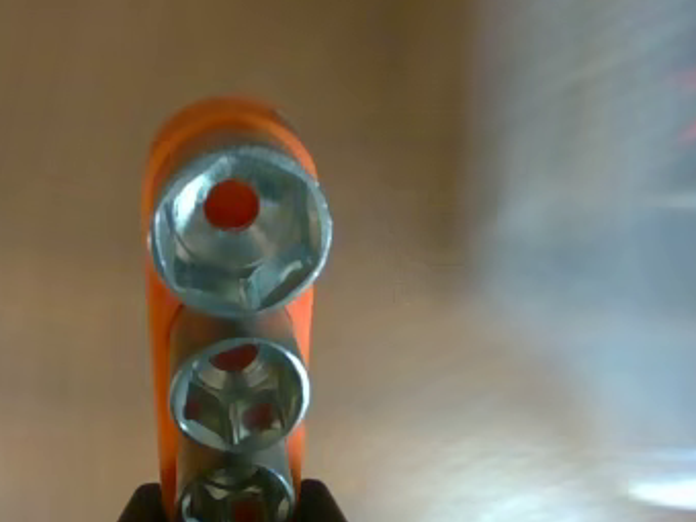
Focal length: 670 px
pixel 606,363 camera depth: 24.5 cm.
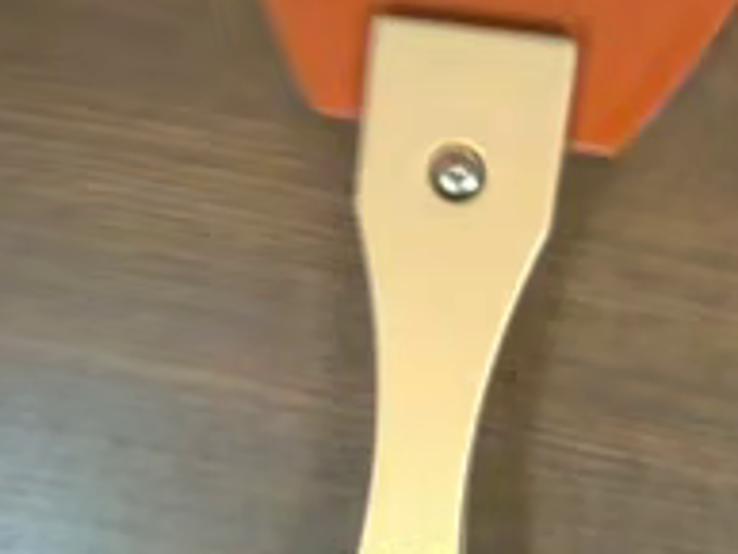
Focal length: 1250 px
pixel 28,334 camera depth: 25.1 cm.
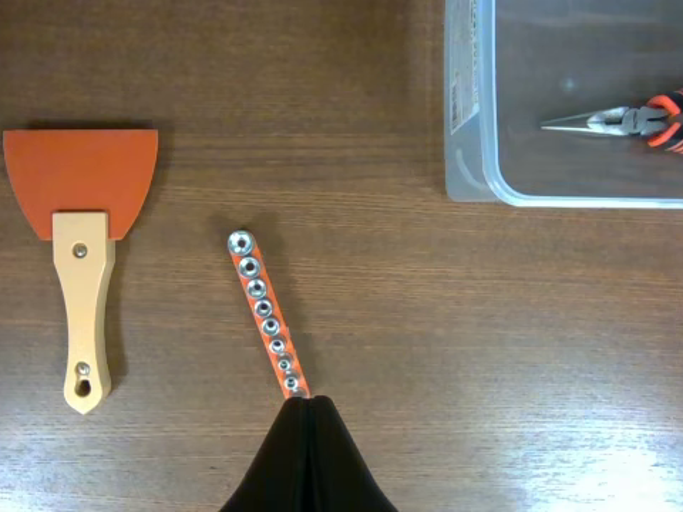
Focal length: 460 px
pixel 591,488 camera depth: 33.2 cm.
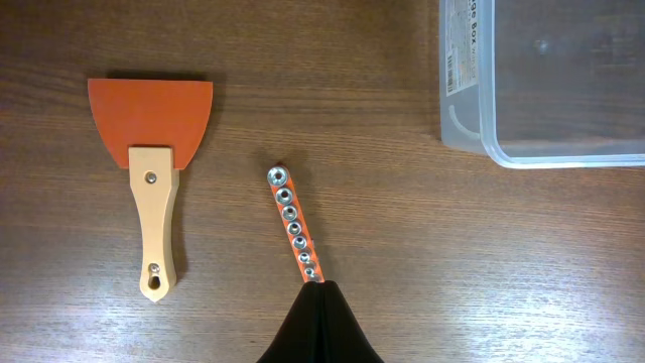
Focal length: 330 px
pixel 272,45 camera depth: 26.8 cm.
